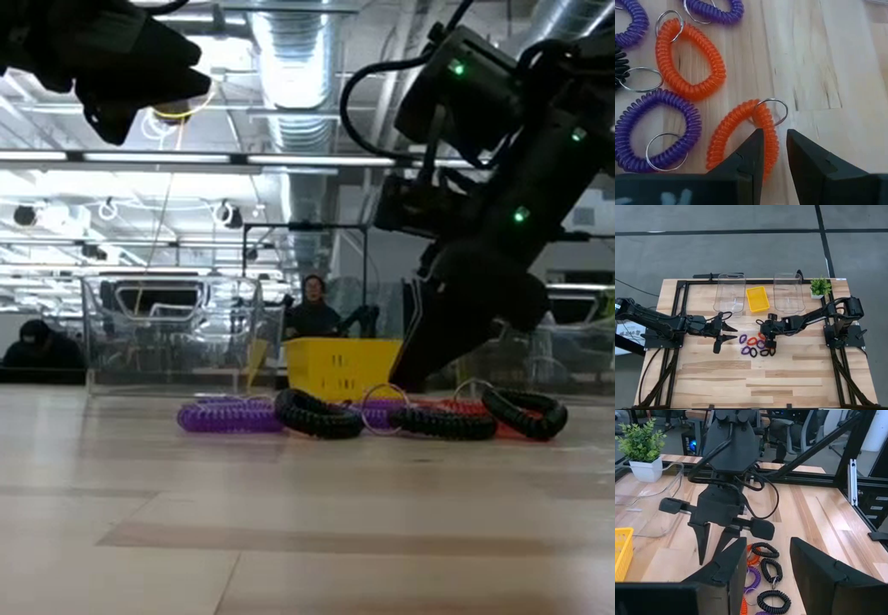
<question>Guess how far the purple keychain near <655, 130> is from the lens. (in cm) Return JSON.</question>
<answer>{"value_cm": 11.9}</answer>
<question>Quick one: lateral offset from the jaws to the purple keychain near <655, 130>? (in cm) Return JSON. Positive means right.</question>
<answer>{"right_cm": -7.7}</answer>
